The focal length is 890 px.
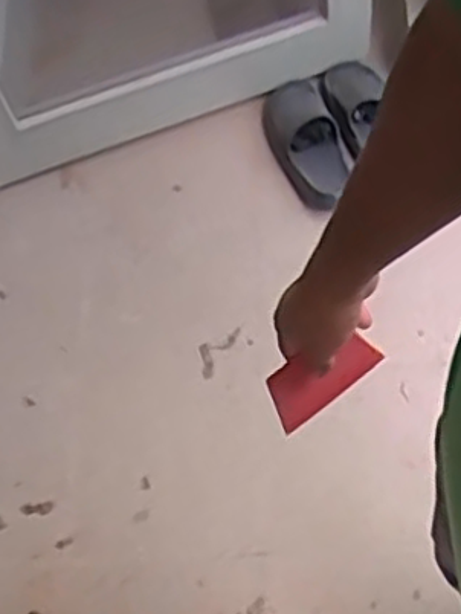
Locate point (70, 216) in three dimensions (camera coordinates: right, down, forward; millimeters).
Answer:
(-271, -154, 1576)

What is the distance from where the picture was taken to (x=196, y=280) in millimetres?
1513

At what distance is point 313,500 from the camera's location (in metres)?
1.335

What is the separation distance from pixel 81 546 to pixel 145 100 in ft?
2.379

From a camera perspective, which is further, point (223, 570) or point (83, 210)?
point (83, 210)

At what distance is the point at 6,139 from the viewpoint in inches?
59.54

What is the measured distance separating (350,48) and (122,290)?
59.0 cm

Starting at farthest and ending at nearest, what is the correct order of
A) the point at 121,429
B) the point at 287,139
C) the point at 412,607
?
the point at 287,139 → the point at 121,429 → the point at 412,607

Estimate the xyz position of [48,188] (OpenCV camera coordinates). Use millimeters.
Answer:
(-310, -201, 1580)

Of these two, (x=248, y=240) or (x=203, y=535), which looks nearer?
(x=203, y=535)

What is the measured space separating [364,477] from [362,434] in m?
0.069

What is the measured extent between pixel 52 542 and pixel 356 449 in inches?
18.93

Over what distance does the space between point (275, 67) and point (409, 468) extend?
2.373 ft

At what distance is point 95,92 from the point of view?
58.15 inches

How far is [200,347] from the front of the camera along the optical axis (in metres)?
1.456

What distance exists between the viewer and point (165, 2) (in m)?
1.669

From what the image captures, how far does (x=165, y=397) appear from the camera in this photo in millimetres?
1442

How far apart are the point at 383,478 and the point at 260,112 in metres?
0.681

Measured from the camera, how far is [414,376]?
1.392m

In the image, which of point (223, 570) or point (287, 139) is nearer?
point (223, 570)

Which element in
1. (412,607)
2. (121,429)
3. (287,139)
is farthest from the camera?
(287,139)

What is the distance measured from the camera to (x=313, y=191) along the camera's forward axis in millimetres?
1524

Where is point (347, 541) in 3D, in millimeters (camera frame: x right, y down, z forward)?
(173, 348, 1300)
